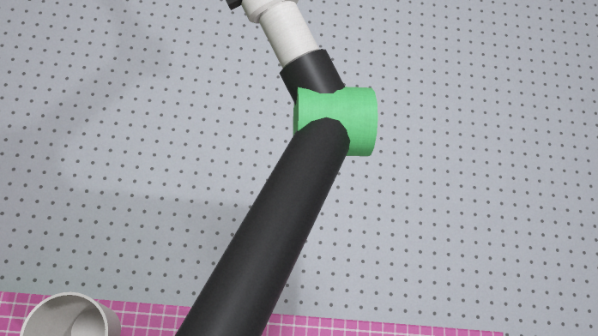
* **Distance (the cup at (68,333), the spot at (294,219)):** 15.5 inches
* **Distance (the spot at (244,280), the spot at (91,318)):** 14.7 inches
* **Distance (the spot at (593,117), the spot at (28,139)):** 76.1 inches
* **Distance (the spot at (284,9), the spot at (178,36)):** 52.5 inches
